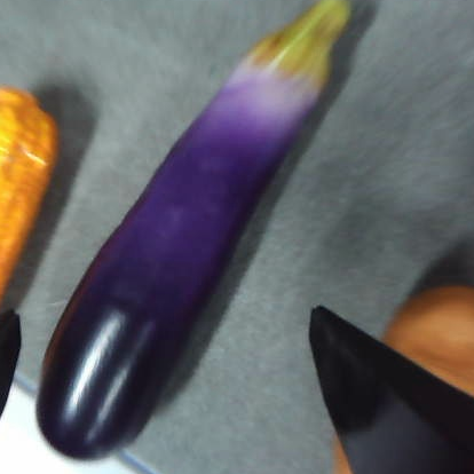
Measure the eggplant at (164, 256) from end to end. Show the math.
Physical size ≈ 17.4 cm
Endpoints: (58, 451), (294, 21)
Apparent size = √((294 − 58)² + (451 − 21)²) = 491 px
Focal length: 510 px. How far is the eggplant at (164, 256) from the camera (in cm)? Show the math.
Depth = focal length × physical size / apparent size = 510 × 17.4 / 491 = 18.1 cm
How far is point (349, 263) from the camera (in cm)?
20.3
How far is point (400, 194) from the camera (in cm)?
19.8
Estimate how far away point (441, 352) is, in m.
0.153
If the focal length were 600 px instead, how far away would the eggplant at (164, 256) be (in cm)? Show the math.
Depth = focal length × physical size / apparent size = 600 × 17.4 / 491 = 21.3 cm
